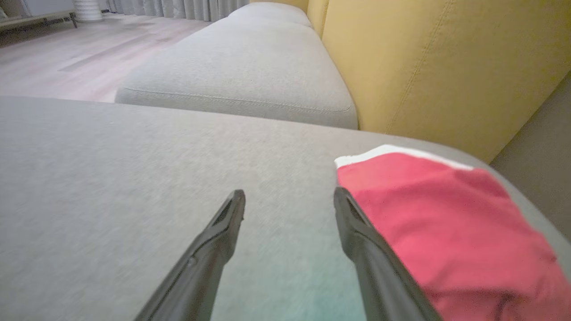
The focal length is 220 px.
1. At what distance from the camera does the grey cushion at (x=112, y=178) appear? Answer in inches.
I'd say 7.5 in.
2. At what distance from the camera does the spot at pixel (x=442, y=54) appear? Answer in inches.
I'd say 14.0 in.
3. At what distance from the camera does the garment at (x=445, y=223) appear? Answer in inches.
I'd say 6.0 in.
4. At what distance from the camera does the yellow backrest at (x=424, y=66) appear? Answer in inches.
I'd say 14.9 in.
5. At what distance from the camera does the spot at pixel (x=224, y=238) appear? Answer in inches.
I'd say 3.4 in.
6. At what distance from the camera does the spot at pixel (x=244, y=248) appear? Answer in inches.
I'd say 6.3 in.
